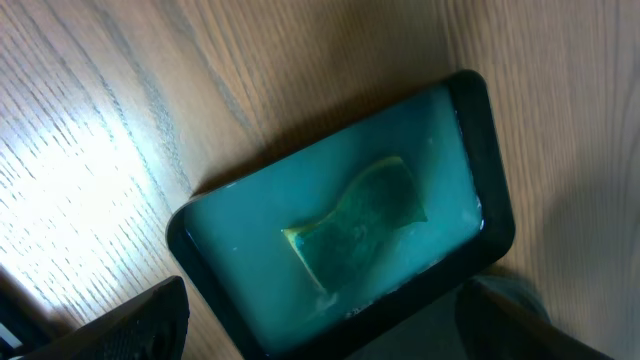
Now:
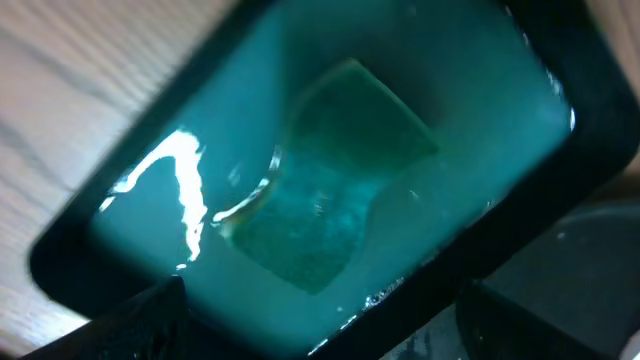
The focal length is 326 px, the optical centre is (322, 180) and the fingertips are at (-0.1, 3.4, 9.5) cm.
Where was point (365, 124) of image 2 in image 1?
[395, 193]
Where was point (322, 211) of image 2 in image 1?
[359, 237]
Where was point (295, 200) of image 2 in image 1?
[345, 227]
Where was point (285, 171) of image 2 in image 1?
[344, 208]
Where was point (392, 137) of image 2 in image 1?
[406, 205]
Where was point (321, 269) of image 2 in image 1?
[342, 277]
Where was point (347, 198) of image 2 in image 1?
[372, 234]
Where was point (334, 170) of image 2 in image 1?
[376, 214]
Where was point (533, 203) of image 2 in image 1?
[457, 266]
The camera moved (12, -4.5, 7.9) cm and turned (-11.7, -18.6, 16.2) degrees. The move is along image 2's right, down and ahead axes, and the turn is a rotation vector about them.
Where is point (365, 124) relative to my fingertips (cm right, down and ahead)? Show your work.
Match in image 1: (395, 193)
Lens distortion: small
Without the rotation = (395, 193) rotated by (11.7, 18.6, -16.2) degrees = (512, 82)
Parallax in x = 512 − 365 = 147 px
Pixels from centre = 512 − 322 = 190 px
Depth = (focal length × move right − pixels from centre × move ahead) ÷ parallax = (326 × 12 − 190 × 7.9) ÷ 147 = (3912 − 1501) ÷ 147 = 2411 ÷ 147 = 16.4 cm
Right of the camera = (x − centre x) × depth ÷ focal length = (365 − 322) × 16.4 ÷ 326 = 2.2 cm
Down from the camera = (y − centre y) × depth ÷ focal length = (124 − 180) × 16.4 ÷ 326 = -2.8 cm
Offset = (right, down, depth) − fingertips = (2.2, -2.8, 16.4) − (-0.1, 3.4, 9.5) = (2.3, -6.2, 6.9) cm
If I closed now, would that point be between the fingertips? no
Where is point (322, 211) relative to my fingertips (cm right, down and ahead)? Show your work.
Match in image 1: (359, 237)
Lens distortion: small
Without the rotation = (359, 237) rotated by (11.7, 18.6, -16.2) degrees = (479, 143)
Parallax in x = 479 − 322 = 157 px
Pixels from centre = 479 − 322 = 157 px
Depth = (focal length × move right − pixels from centre × move ahead) ÷ parallax = (326 × 12 − 157 × 7.9) ÷ 157 = (3912 − 1240.3) ÷ 157 = 2671.7 ÷ 157 = 17.0 cm
Right of the camera = (x − centre x) × depth ÷ focal length = (322 − 322) × 17.0 ÷ 326 = 0.0 cm
Down from the camera = (y − centre y) × depth ÷ focal length = (211 − 180) × 17.0 ÷ 326 = 1.6 cm
Offset = (right, down, depth) − fingertips = (0.0, 1.6, 17.0) − (-0.1, 3.4, 9.5) = (0.1, -1.8, 7.5) cm
If I closed now, would that point be between the fingertips? no
